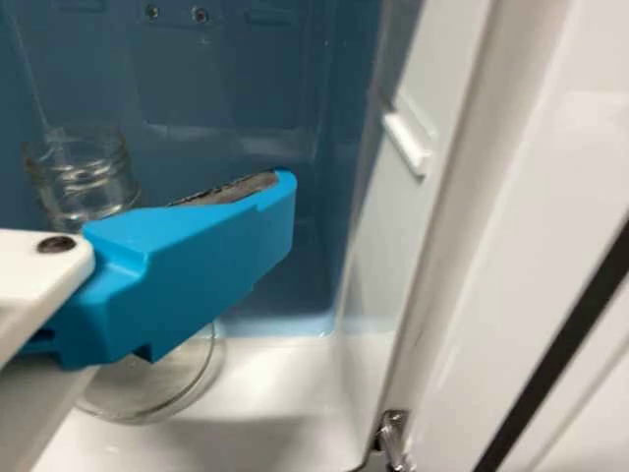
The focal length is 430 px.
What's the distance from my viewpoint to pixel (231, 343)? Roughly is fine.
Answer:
26 centimeters
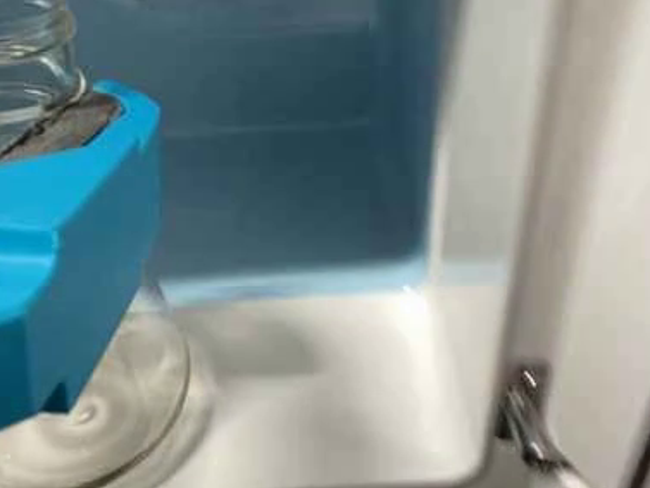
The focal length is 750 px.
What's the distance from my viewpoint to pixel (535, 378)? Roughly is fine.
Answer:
21 centimeters
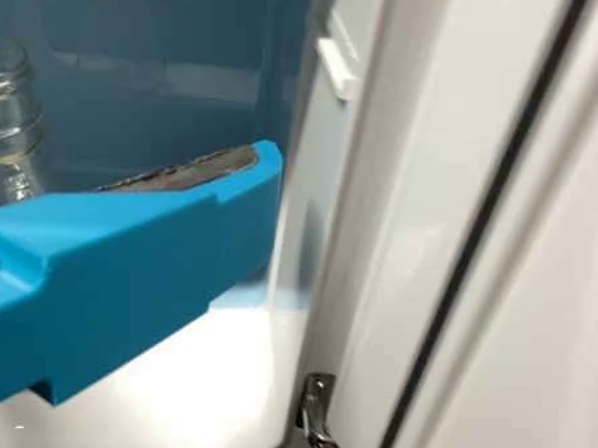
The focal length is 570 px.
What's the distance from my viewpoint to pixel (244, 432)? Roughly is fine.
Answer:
25 centimeters
